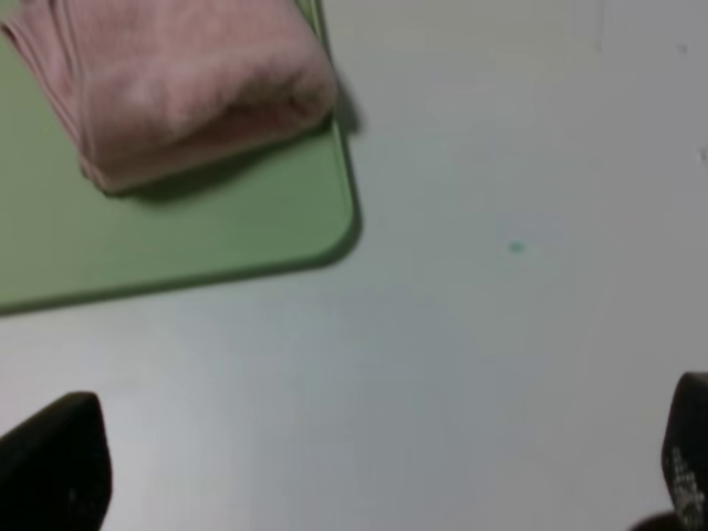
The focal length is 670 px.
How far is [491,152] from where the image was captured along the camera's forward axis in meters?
0.436

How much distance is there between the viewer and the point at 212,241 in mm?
417

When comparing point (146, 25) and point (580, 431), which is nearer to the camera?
point (580, 431)

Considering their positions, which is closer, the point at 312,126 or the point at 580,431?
the point at 580,431

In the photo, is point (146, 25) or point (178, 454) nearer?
point (178, 454)

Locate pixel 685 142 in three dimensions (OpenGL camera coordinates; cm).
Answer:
(21.4, 7.8, -43.1)

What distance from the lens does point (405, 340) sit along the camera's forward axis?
391 millimetres

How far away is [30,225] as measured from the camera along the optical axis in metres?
0.429

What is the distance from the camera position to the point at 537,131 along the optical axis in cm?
44.0

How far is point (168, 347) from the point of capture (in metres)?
0.397

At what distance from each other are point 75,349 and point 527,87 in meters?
0.330

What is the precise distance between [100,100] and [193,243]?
10.0 cm

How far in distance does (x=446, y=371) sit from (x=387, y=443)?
0.171 ft

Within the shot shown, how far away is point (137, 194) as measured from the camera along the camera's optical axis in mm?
434

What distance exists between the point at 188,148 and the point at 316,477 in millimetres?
219

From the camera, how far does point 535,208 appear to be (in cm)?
41.9

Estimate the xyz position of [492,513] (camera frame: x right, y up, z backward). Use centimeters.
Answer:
(7.5, -12.9, -35.1)

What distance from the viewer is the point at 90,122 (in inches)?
15.83

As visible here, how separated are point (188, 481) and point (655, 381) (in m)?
0.261

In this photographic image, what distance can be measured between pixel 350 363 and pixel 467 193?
5.20 inches

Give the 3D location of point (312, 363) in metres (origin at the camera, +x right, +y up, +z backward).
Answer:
(-0.020, -0.057, -0.389)
